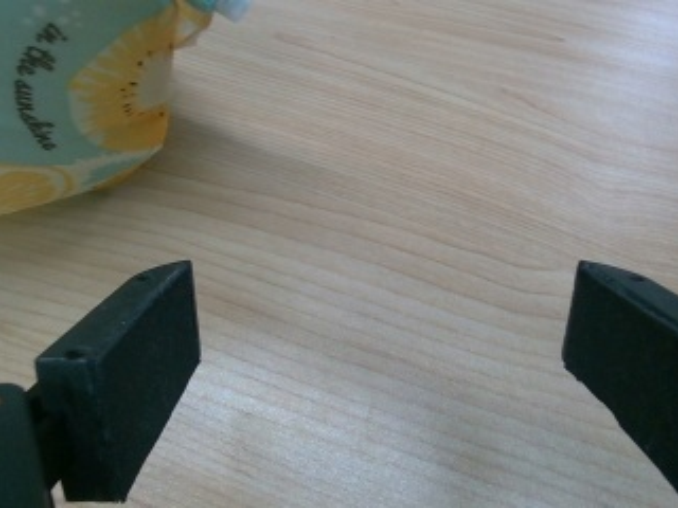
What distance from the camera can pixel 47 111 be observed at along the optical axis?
0.126 metres

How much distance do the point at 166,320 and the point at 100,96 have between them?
87mm

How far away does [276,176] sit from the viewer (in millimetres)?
179

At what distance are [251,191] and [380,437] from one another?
0.099m

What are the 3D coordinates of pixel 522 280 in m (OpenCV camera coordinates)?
(0.063, 0.009, 0.157)

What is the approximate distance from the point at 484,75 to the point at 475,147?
52mm

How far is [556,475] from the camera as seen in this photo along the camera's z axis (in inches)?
4.84

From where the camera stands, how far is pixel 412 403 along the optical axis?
0.434 feet

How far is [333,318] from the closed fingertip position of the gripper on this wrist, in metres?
0.039

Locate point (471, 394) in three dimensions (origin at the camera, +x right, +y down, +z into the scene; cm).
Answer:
(3.9, 4.1, 13.5)

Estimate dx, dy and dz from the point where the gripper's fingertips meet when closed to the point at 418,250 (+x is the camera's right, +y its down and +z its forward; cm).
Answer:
(1.8, -0.8, 5.0)

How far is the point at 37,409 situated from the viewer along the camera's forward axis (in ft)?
0.210

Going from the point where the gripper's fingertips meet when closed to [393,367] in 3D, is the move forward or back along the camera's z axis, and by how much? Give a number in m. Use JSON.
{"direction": "forward", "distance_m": 0.026}

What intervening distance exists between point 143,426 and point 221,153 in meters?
0.131

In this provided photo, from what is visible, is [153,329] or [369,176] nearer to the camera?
[153,329]

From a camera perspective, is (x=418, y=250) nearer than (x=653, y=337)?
No

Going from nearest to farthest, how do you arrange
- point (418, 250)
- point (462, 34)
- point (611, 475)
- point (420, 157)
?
1. point (611, 475)
2. point (418, 250)
3. point (420, 157)
4. point (462, 34)

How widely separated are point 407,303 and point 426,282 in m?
0.011

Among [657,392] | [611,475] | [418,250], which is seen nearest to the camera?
[657,392]

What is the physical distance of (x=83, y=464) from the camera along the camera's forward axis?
66 millimetres

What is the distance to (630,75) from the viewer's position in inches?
8.93

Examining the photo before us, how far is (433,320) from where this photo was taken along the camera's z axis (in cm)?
14.7

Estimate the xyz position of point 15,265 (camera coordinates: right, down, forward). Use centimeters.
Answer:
(-10.7, 0.4, 15.3)

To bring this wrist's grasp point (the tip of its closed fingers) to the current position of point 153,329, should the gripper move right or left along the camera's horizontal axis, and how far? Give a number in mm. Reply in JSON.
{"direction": "left", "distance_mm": 41}

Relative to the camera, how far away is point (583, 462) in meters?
0.125

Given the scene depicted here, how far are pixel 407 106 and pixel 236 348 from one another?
131 millimetres

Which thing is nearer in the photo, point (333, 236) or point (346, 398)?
point (346, 398)
